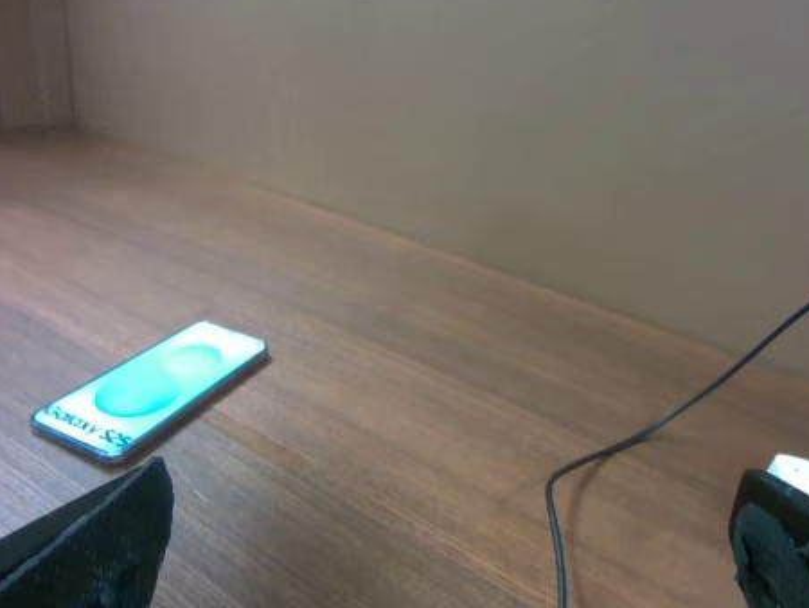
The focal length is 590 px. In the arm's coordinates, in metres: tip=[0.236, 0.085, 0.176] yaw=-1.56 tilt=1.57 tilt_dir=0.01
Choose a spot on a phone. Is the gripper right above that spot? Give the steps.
Phone: pixel (112, 412)
Spot straight below the gripper: below the picture
Error right in the picture ≈ -0.181 m
Error up in the picture ≈ 0.217 m
Picture right, in the arm's axes = (cos(yaw), sin(yaw)) = (cos(-1.56), sin(-1.56)) = (0.011, -1.000)
Picture up, in the arm's axes = (-sin(yaw), cos(yaw)) = (1.000, 0.011)
Move = error right × picture right + error up × picture up = -0.181 × (0.011, -1.000) + 0.217 × (1.000, 0.011) = (0.215, 0.183) m
New position = tip + move = (0.236, 0.085) + (0.215, 0.183) = (0.451, 0.268) m
Distance to move = √(0.215² + 0.183²) = 0.282 m
Lined up (within 0.02 m)? 0.282 ≥ 0.02, so no
